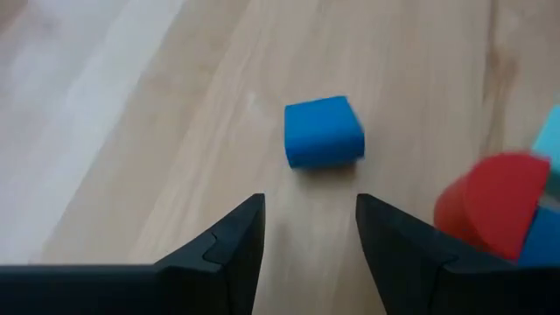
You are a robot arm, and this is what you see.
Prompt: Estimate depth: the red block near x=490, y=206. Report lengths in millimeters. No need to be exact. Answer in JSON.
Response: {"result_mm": 88}

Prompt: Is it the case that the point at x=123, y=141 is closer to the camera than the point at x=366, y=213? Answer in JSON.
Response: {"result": false}

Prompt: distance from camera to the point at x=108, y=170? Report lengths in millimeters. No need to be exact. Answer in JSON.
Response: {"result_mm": 150}

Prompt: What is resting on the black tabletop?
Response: The tabletop is light brown, not black; coloured blocks rest on it

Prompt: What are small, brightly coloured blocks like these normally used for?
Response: Playing and building

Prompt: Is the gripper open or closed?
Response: The gripper is open, with a gap between its two fingers.

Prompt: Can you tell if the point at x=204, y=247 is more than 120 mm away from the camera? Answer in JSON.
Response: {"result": false}

